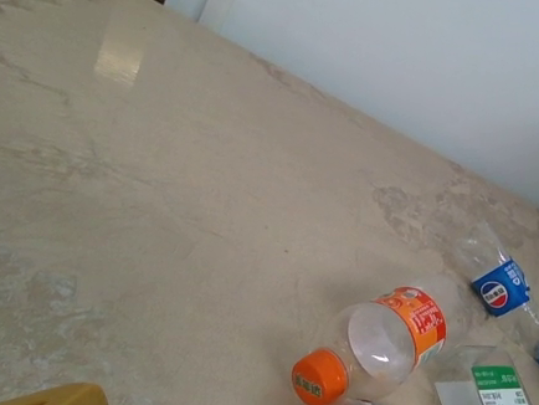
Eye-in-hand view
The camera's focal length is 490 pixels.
Suppose two grippers wait at opposite side edges of the image. Which one, right or left, has the shorter reach to the blue-labelled bottle near (497, 278)? -> right
When the wrist drifts right in the image from above the blue-labelled bottle near (497, 278), is it going away from or toward the orange-cap bottle near (389, 334)? -> away from
If an ultrasonic sensor beside the lens pinged both, which echo would return first: the blue-labelled bottle near (497, 278) or the orange-cap bottle near (389, 334)? -> the orange-cap bottle
Adding atmospheric haze in post, where far objects fade toward gray, which of the blue-labelled bottle near (497, 278) or the orange-cap bottle near (389, 334) would fade more toward gray? -> the blue-labelled bottle
Would a small pan to the left move the orange-cap bottle near (389, 334) closer to the edge of the picture? -> yes
